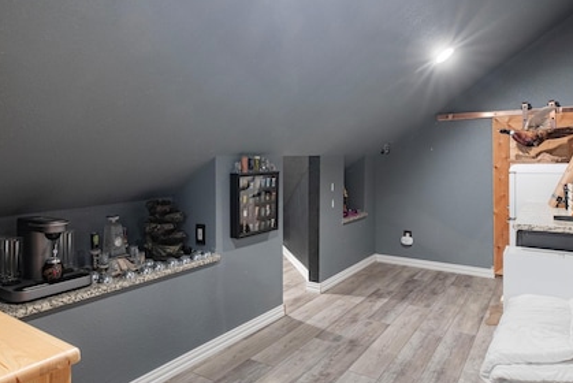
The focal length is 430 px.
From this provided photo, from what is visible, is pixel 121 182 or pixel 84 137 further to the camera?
pixel 121 182

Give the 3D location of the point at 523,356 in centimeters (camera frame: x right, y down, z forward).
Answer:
(86, 60, 161)

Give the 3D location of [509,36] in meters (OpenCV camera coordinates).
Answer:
(2.14, -1.50, 4.07)

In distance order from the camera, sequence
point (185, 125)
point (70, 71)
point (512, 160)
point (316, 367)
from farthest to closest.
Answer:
point (512, 160) → point (316, 367) → point (185, 125) → point (70, 71)

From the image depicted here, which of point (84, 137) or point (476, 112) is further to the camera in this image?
point (476, 112)

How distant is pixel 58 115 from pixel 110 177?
73cm

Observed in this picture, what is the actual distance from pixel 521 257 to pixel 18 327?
263 cm

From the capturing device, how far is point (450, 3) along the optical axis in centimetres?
280

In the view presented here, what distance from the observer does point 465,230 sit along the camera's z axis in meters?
5.18

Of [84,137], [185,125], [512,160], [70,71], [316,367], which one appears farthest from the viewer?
[512,160]

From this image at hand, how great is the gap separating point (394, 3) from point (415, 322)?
2.61 meters

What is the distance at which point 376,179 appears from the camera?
572 cm

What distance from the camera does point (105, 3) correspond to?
4.70 feet

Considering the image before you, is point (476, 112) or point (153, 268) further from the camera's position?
point (476, 112)

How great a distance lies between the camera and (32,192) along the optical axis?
2.16 meters

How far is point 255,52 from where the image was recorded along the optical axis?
2.15 metres

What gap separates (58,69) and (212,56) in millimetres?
686

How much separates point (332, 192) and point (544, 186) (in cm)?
208

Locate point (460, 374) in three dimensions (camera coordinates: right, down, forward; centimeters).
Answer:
(114, 119, 290)

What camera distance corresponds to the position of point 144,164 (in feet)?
8.38

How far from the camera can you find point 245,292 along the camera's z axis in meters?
3.39

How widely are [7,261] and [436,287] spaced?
402cm

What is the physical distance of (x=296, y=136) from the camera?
348 centimetres
